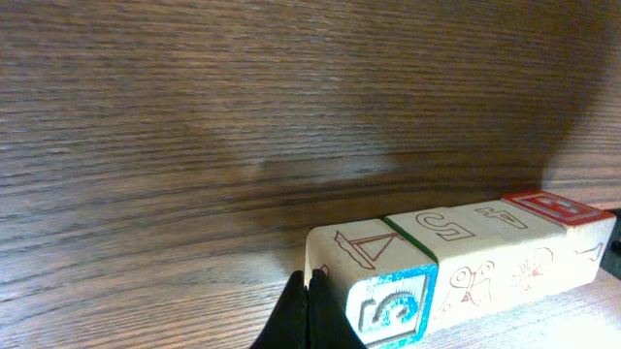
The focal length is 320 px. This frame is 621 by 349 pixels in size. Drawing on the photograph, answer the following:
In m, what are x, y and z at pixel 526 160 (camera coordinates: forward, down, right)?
(0.139, -0.007, 0.096)

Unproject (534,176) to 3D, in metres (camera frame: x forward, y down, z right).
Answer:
(0.145, 0.001, 0.103)

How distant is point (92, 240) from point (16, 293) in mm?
22

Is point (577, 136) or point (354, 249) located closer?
point (354, 249)

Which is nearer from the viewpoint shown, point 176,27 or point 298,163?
point 176,27

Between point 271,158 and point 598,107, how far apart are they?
6.24 inches

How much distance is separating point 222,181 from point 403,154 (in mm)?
63

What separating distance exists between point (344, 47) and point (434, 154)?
5.3 cm

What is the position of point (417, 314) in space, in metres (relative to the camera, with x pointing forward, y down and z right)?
(0.093, 0.041, 0.031)

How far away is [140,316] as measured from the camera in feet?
0.312

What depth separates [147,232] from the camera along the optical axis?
0.291 feet

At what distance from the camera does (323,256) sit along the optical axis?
0.315 ft

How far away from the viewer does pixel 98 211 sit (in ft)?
0.271

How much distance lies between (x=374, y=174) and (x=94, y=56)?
87mm

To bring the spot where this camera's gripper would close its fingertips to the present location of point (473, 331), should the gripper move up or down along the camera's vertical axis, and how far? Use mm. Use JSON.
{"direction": "down", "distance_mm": 49}

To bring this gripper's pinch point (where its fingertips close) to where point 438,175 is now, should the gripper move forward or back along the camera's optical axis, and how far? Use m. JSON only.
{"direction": "forward", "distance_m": 0.027}

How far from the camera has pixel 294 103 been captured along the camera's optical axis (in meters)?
0.093

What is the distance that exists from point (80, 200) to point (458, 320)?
118mm

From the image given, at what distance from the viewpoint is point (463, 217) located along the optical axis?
11.6 centimetres

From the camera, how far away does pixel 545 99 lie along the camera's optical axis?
13.2cm

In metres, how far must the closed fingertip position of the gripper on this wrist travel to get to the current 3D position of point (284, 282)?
0.018

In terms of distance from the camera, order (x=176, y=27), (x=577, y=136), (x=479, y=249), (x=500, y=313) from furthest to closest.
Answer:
1. (x=500, y=313)
2. (x=577, y=136)
3. (x=479, y=249)
4. (x=176, y=27)

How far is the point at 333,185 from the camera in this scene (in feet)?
0.349

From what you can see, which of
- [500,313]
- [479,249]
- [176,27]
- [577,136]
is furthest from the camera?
[500,313]

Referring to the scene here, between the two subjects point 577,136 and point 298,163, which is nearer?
point 298,163

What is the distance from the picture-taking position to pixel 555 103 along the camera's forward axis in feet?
0.444

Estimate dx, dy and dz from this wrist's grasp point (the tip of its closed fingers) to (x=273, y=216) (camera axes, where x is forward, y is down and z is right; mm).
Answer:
(6, -20, -11)
